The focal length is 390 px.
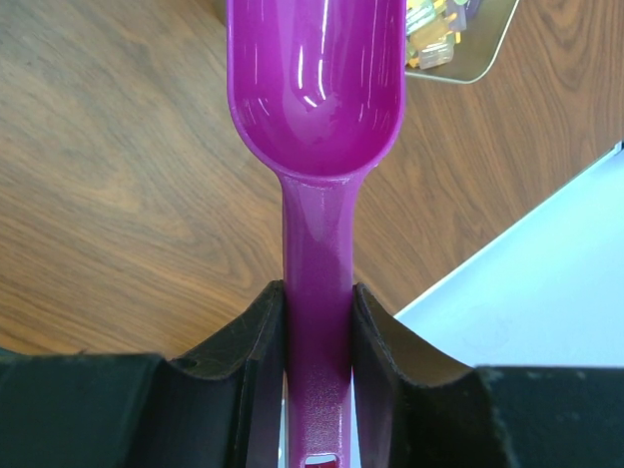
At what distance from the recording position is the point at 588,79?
39.9 centimetres

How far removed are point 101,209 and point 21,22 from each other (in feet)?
0.40

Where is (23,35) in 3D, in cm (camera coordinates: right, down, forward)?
(-16.0, -11.0, 22.2)

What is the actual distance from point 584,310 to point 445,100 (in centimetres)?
30.8

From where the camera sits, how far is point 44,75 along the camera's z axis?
235 millimetres

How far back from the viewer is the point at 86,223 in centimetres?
29.3

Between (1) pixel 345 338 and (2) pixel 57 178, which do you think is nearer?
(1) pixel 345 338

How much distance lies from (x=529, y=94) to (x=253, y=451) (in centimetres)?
42.3

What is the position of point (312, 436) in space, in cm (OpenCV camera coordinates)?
(0.0, 6.5, 12.4)

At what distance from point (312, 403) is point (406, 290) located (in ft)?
1.27

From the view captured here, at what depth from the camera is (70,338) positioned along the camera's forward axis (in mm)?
345

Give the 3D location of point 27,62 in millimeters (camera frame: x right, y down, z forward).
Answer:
(-163, -98, 229)

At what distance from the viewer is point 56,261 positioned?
30.2cm

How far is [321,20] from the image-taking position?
11.2cm

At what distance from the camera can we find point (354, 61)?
0.11m

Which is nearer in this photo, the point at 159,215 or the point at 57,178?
the point at 57,178

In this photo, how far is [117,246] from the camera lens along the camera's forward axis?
12.34 inches

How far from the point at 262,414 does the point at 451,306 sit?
0.51 meters

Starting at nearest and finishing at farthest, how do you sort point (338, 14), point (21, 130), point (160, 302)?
point (338, 14), point (21, 130), point (160, 302)

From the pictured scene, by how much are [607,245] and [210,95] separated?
1.638ft

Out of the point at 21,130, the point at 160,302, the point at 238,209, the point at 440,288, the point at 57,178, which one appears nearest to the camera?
the point at 21,130

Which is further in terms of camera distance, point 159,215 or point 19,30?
point 159,215

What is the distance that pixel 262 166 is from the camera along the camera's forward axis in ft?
1.05
